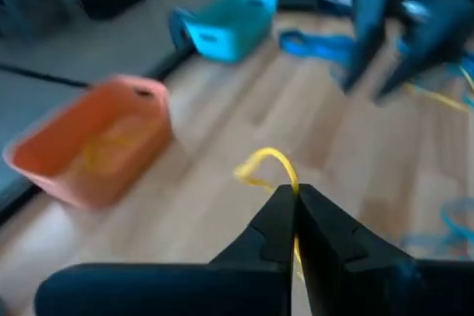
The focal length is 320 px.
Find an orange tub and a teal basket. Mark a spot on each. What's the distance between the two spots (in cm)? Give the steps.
Orange tub: at (88, 153), depth ≈ 36.7 cm
Teal basket: at (221, 17), depth ≈ 55.8 cm
Difference in the image plane ≈ 26.8 cm
Depth difference = 55.8 - 36.7 = 19.1 cm
Straight-line distance = sqrt(difference in the image plane^2 + depth difference^2) = sqrt(26.8^2 + 19.1^2) = 32.9 cm
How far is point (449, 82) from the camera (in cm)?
40.5
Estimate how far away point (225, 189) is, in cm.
31.8
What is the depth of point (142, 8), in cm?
323.7
